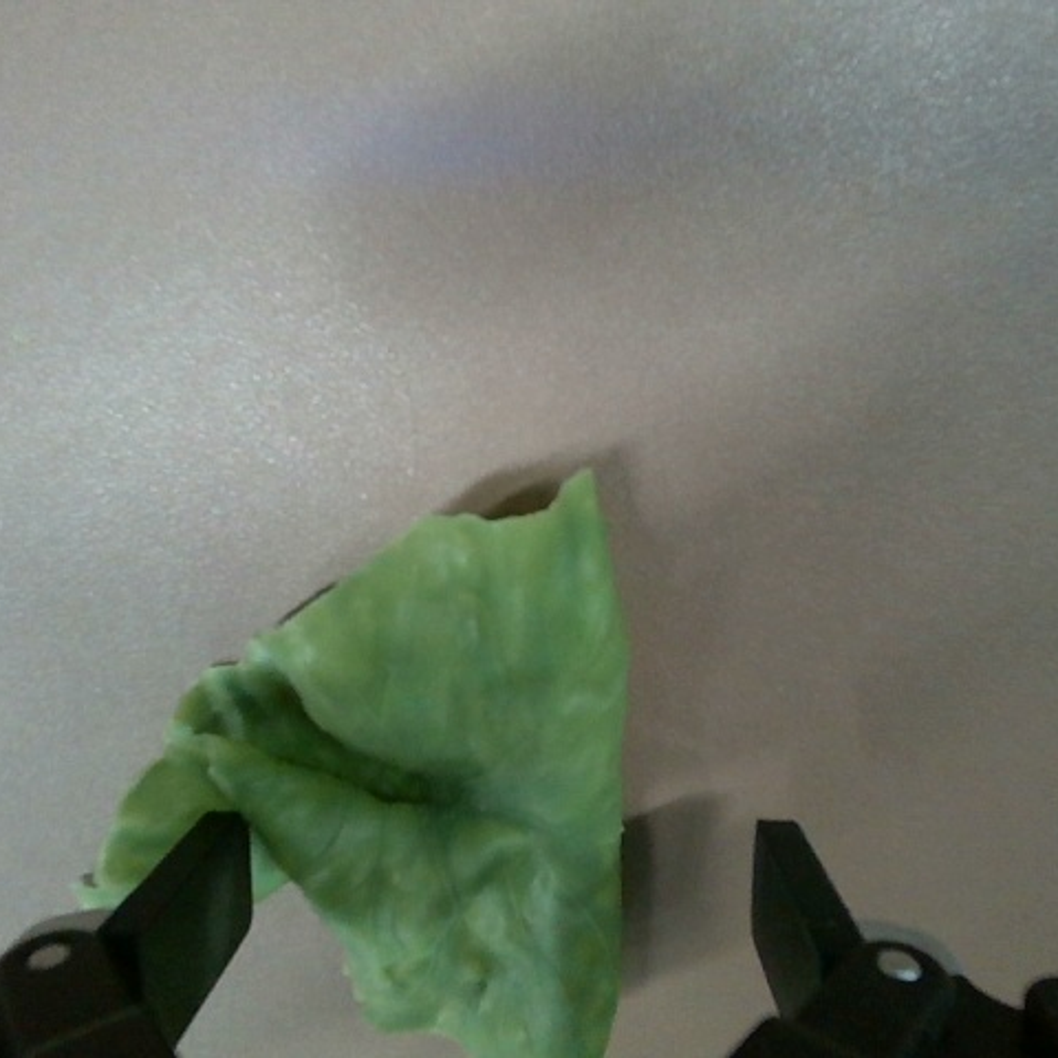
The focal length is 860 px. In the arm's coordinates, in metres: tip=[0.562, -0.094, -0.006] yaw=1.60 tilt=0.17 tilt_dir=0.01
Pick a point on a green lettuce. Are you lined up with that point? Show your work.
Green lettuce: at (433, 772)
Going straight down, the gripper lands at: (504, 861)
Offset right in the image ≈ -0.009 m
Offset up in the image ≈ 0.027 m
Image right, in the arm's axes = (cos(yaw), sin(yaw)) = (cos(1.60), sin(1.60)) = (-0.029, 1.000)
Image up, in the arm's axes = (-sin(yaw), cos(yaw)) = (-1.000, -0.029)
Move = offset right × image right + offset up × image up = -0.009 × (-0.029, 1.000) + 0.027 × (-1.000, -0.029) = (-0.027, -0.010) m
Target = tip + move = (0.562, -0.094) + (-0.027, -0.010) = (0.535, -0.104) m
Length of the move = √((-0.027)² + (-0.010)²) = 0.029 m
Lined up (within 0.02 m)? 0.029 ≥ 0.02, so no
